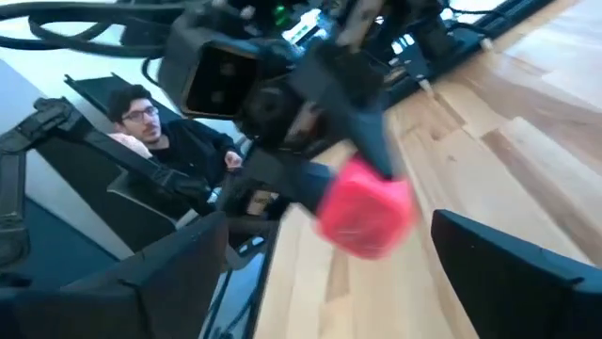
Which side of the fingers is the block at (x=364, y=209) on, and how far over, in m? 0.014 right
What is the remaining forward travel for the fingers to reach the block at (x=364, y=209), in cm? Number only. 1.8
